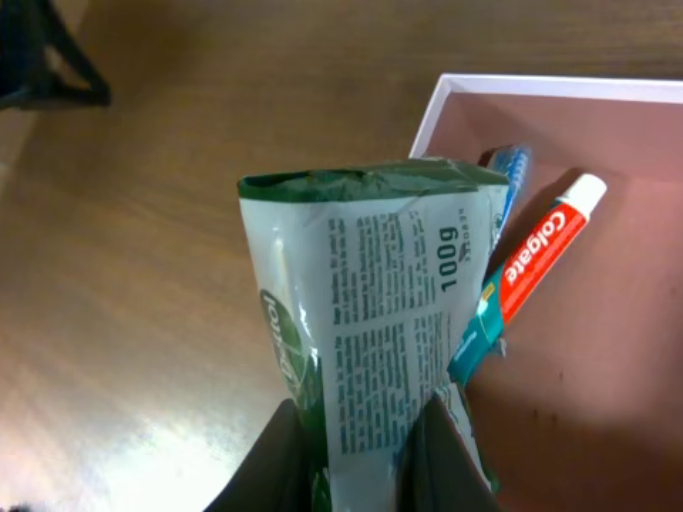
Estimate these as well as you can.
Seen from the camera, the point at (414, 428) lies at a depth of 7.5 centimeters.
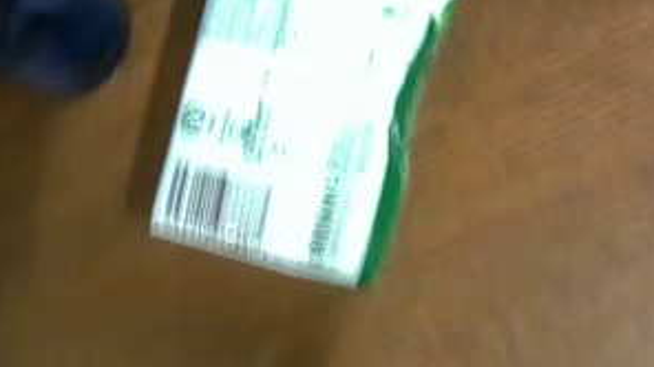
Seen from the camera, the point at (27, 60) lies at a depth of 17.6 centimeters.
